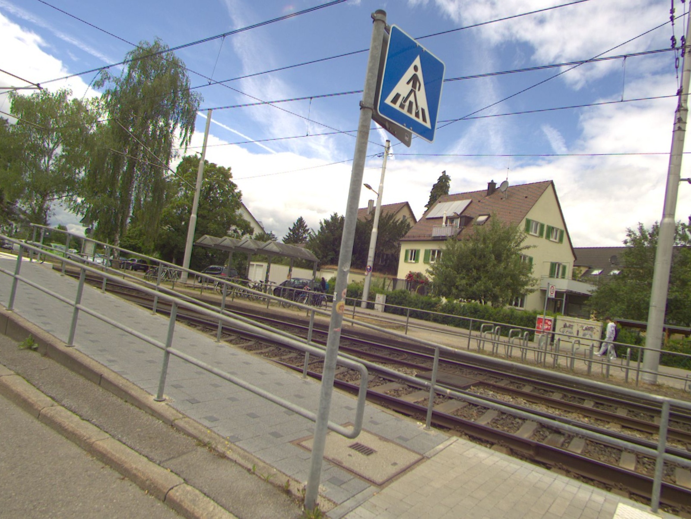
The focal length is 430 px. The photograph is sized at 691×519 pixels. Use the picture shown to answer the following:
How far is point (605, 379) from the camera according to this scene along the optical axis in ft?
32.8

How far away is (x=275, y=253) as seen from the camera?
19.3 meters

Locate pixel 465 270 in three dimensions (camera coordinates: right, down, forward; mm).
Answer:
(7856, 672, 27629)

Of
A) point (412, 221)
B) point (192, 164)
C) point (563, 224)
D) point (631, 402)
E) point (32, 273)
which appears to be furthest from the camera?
point (412, 221)

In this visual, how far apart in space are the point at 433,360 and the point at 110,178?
24.1 metres

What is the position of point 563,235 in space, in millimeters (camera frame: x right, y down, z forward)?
(18330, -1940, 35370)

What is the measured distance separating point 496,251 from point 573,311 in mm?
13363

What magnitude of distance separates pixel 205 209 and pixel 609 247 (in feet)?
155

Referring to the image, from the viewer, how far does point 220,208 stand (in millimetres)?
54667

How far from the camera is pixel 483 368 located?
32.9 ft

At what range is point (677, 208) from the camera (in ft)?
34.0

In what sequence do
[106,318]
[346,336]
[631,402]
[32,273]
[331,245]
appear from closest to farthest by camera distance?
[106,318], [631,402], [32,273], [346,336], [331,245]

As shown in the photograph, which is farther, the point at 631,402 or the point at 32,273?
the point at 32,273

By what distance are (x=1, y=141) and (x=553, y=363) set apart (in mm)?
40789

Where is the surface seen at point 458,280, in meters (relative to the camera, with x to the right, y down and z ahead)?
(6.98, 1.23, 26.07)

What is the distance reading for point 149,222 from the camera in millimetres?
28642

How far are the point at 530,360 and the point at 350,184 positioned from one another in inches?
444

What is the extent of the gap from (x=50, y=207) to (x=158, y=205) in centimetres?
1077

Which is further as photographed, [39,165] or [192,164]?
[192,164]

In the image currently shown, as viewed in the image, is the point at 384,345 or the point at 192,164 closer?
the point at 384,345

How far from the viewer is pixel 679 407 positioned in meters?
8.15

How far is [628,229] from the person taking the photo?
26.1 m

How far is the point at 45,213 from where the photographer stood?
109ft
